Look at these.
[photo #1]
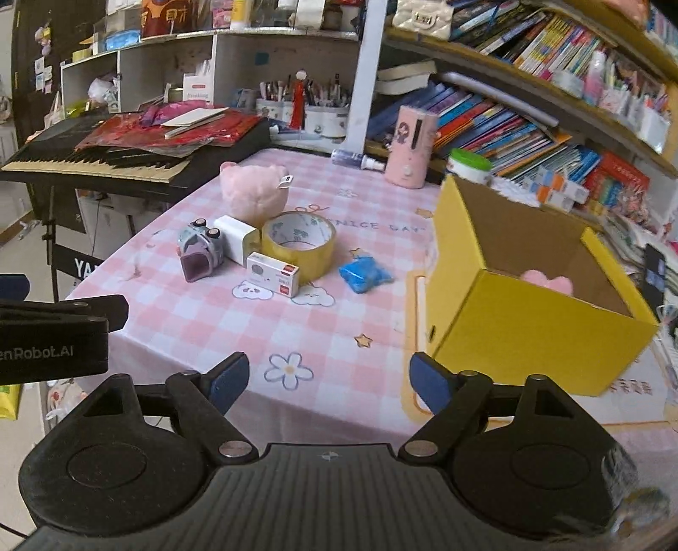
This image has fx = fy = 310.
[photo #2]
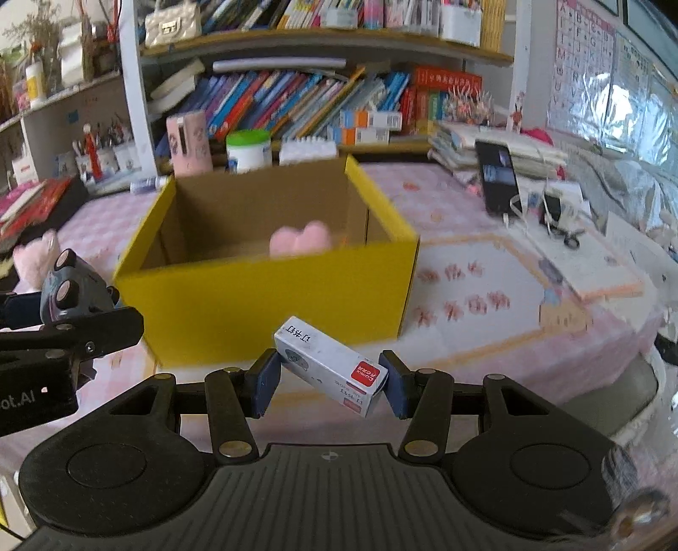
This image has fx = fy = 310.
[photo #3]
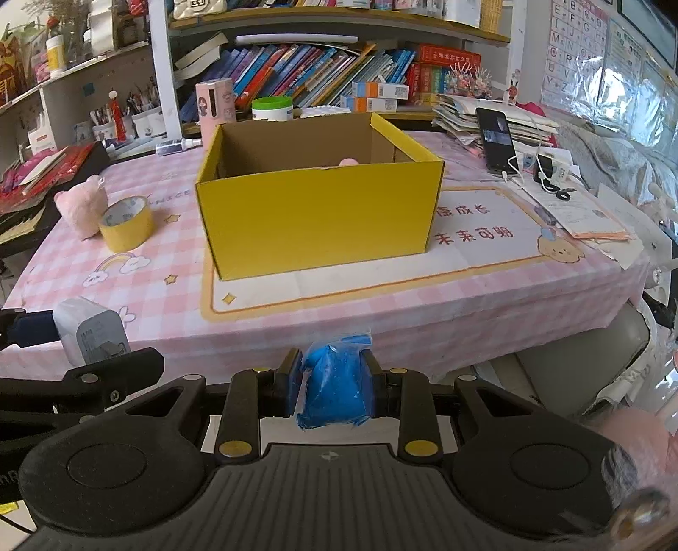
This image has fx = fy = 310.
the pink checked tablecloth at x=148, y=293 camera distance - 0.323 m
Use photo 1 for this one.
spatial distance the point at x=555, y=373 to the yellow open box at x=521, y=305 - 0.112 m
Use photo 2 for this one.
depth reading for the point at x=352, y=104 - 0.706 m
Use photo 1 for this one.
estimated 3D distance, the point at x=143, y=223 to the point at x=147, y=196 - 0.655 m
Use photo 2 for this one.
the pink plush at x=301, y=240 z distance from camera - 0.367 m
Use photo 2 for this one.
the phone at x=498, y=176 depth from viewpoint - 0.511 m
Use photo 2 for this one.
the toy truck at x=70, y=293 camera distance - 0.090 m
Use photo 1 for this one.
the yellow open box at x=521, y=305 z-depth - 0.209 m
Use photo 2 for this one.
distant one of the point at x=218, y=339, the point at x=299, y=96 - the point at x=299, y=96
